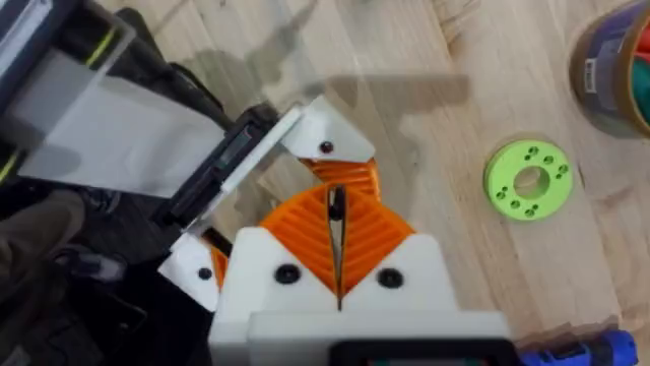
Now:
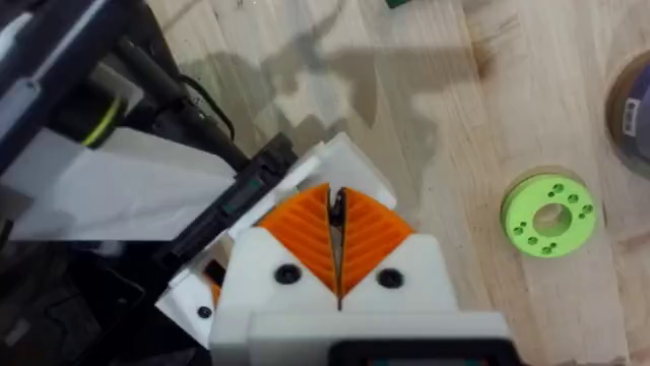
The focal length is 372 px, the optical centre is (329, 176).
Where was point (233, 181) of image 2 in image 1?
[222, 138]
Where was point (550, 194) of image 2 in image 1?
[527, 158]
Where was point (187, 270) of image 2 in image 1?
[187, 234]
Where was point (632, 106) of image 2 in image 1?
[590, 65]
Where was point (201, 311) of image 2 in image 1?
[202, 272]
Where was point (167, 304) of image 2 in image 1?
[168, 268]
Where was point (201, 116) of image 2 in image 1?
[190, 87]
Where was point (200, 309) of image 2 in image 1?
[201, 270]
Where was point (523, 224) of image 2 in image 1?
[504, 188]
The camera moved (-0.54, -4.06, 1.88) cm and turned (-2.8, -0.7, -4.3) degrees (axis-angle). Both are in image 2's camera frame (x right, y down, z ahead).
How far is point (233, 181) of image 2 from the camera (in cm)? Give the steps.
Match in image 1: (222, 138)
Lens distortion: small
Without the rotation = (222, 138) rotated by (2.8, 0.7, 4.3) degrees = (230, 112)
Disparity in y = 112 - 181 = -69 px
Pixels from centre = 112 - 176 = -64 px
Depth = (focal length * move down - pixels from centre * move ahead) / disparity = (372 * (-4.06) - (-64) * 1.88) / (-69) = (-1510.32 - (-120.32)) / (-69) = -1390 / (-69) = 20.1 cm
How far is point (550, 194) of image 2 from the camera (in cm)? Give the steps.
Match in image 1: (527, 158)
Lens distortion: small
Without the rotation = (527, 158) rotated by (2.8, 0.7, 4.3) degrees = (535, 155)
Disparity in y = 155 - 194 = -39 px
Pixels from centre = 155 - 176 = -21 px
Depth = (focal length * move down - pixels from centre * move ahead) / disparity = (372 * (-4.06) - (-21) * 1.88) / (-39) = (-1510.32 - (-39.48)) / (-39) = -1470.84 / (-39) = 37.7 cm
